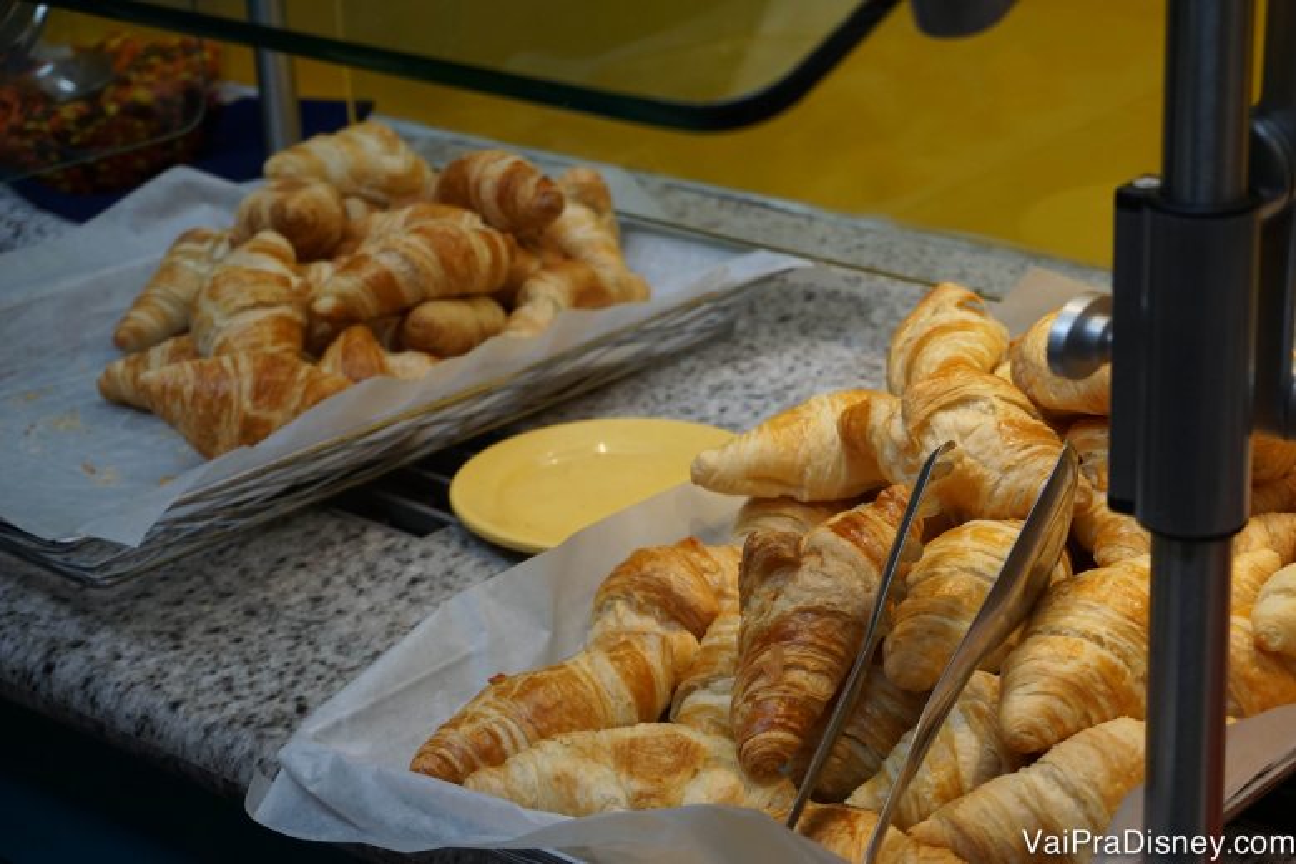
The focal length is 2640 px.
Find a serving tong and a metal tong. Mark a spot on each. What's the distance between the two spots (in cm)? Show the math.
Serving tong: at (976, 638), depth ≈ 101.0 cm
Metal tong: at (869, 633), depth ≈ 109.2 cm
Offset across the image ≈ 3.4 cm
Depth offset = 109.2 − 101.0 = 8.2 cm
Straight-line distance = √(offset across the image² + depth offset²) = √(3.4² + 8.2²) = 8.9 cm
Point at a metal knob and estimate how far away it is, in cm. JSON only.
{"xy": [1080, 336], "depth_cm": 83.4}
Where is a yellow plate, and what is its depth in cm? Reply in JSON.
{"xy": [574, 477], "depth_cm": 147.9}
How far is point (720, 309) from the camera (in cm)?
168.1
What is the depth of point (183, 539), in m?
1.369
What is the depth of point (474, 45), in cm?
130.6
